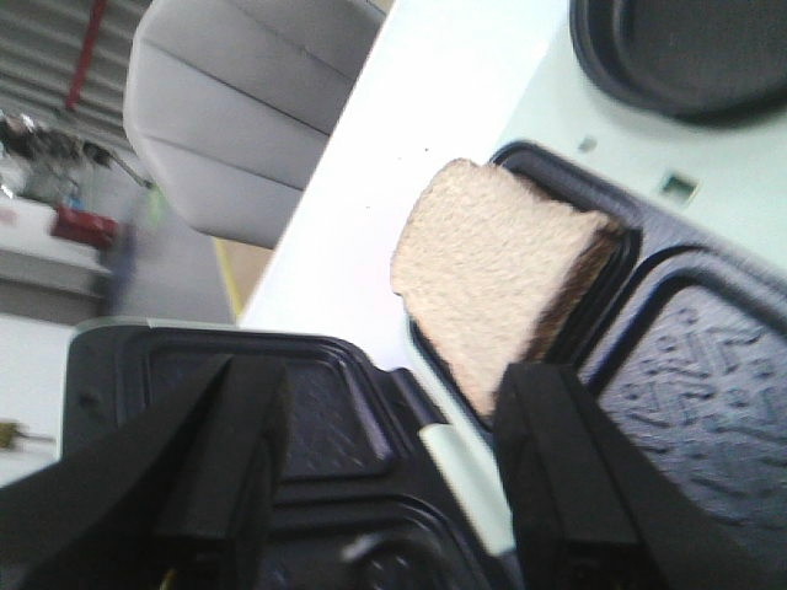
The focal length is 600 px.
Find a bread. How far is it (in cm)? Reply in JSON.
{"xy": [496, 261], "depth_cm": 30.5}
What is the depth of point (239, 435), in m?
0.091
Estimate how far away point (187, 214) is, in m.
1.057
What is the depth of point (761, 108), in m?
0.231
